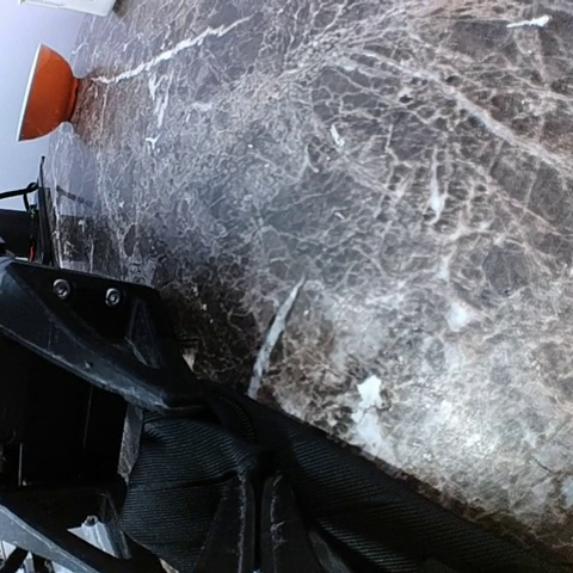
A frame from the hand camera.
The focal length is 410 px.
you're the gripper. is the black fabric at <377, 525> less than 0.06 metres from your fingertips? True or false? True.
